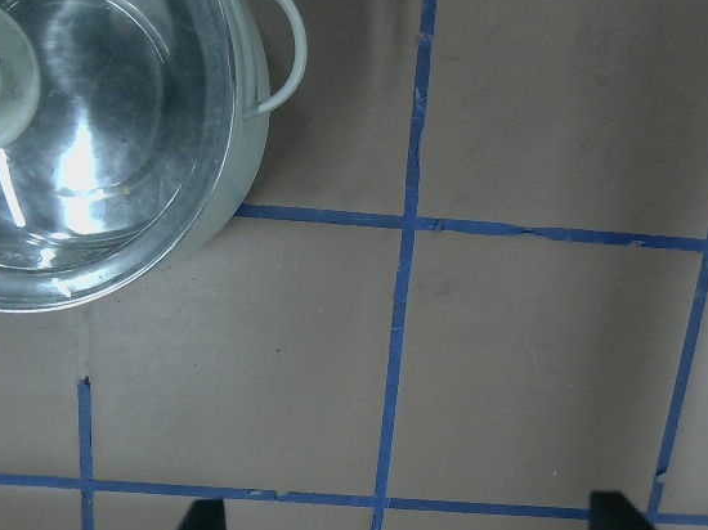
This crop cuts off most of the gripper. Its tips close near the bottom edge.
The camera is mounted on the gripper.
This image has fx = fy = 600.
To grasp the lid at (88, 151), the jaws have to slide left.
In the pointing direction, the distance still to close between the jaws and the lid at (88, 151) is 0.240 m.
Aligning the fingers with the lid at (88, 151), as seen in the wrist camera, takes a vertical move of 0.123 m up.
